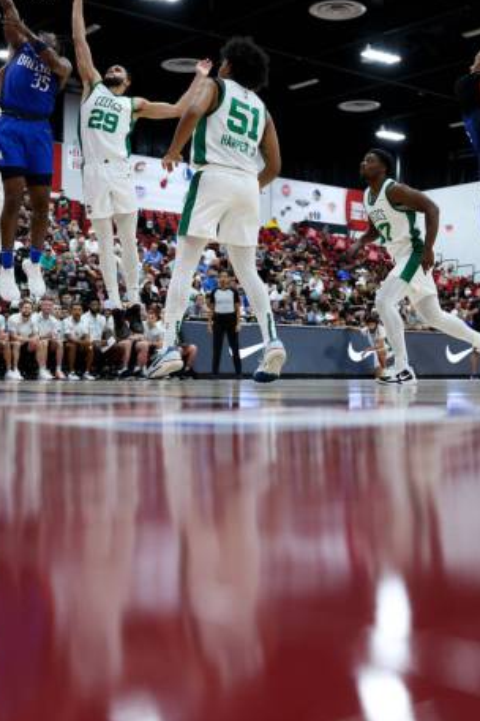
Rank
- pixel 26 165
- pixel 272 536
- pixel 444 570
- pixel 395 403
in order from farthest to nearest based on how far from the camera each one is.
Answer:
pixel 26 165 → pixel 395 403 → pixel 272 536 → pixel 444 570

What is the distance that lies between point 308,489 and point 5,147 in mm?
4952

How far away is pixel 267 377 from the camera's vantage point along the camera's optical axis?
5.01m

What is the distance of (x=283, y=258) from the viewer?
20122 millimetres

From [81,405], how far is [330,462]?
1.63m

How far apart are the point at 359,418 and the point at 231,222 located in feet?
8.41

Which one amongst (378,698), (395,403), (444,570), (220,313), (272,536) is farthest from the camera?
(220,313)

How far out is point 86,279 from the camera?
13.6 meters

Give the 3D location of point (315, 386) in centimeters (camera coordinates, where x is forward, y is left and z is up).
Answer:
(600, -48, -16)

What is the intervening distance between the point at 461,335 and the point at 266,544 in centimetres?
644

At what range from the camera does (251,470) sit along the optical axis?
128 centimetres

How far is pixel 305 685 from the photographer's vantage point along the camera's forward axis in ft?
1.20

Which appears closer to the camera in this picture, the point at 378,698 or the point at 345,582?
the point at 378,698

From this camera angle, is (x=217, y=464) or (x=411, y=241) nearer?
(x=217, y=464)

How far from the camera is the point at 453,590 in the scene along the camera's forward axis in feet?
1.76

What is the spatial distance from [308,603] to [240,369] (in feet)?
38.3

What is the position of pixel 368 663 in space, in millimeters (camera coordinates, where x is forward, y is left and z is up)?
(393, -53, -124)

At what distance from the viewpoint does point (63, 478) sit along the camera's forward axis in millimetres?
1153

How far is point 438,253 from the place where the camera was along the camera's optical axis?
1062 inches

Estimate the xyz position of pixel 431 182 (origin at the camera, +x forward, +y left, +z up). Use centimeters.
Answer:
(2757, -564, 522)

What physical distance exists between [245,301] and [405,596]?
14035 mm

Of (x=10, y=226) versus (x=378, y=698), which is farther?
(x=10, y=226)

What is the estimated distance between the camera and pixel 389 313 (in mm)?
6310
